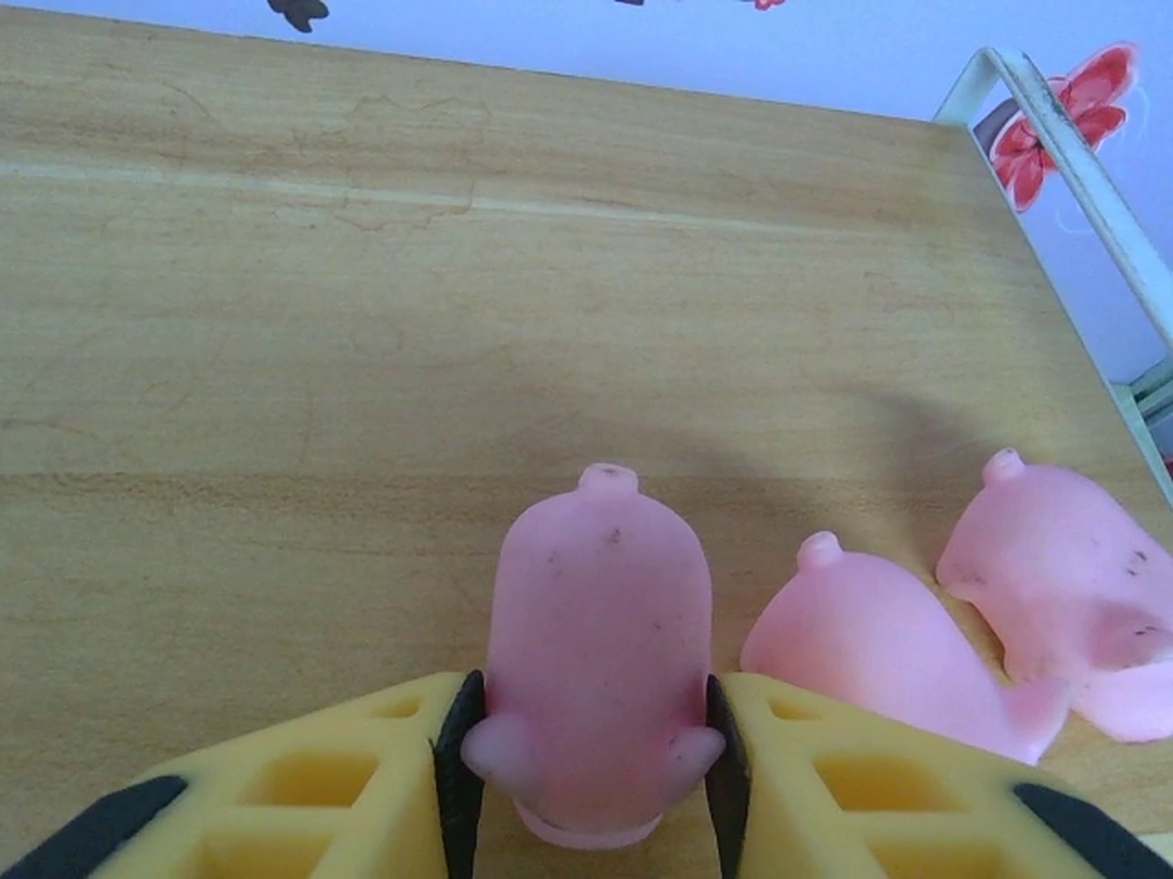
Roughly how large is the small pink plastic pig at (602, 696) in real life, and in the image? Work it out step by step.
Actual size ≈ 4.5 cm
Opposite edges: (573, 846), (642, 494)
Apparent size = √((642 - 573)² + (846 - 494)²) = 359 px
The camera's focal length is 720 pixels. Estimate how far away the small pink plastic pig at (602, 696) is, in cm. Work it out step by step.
Distance from the camera = focal length · actual size / apparent size = 720 · 4.5 / 359 = 9.0 cm
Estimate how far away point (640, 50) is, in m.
0.41
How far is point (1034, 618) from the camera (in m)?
0.11
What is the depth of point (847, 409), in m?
0.15
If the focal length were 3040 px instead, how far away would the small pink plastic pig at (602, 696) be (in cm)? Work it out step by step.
Distance from the camera = focal length · actual size / apparent size = 3040 · 4.5 / 359 = 38.1 cm
